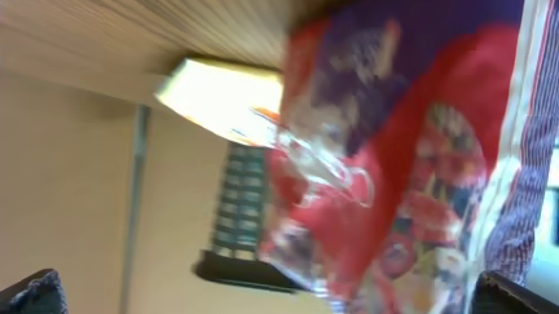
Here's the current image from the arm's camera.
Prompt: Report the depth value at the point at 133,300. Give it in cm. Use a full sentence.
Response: The camera is separated from the point at 133,300 by 106.6 cm.

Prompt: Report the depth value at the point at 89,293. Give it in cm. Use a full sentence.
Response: The camera is separated from the point at 89,293 by 84.3 cm.

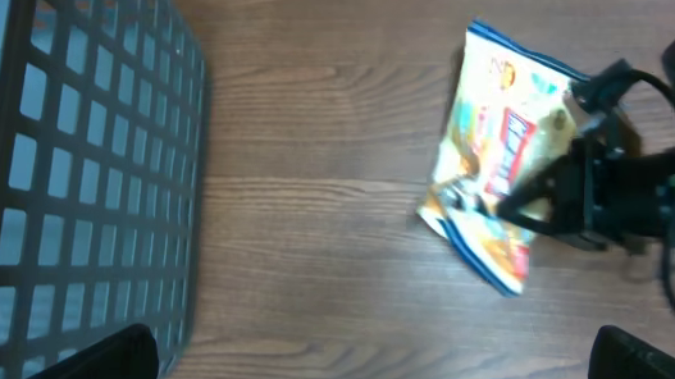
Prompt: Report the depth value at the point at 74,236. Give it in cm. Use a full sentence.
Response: The camera is separated from the point at 74,236 by 24.5 cm.

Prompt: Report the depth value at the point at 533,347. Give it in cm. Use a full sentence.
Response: The camera is separated from the point at 533,347 by 36.3 cm.

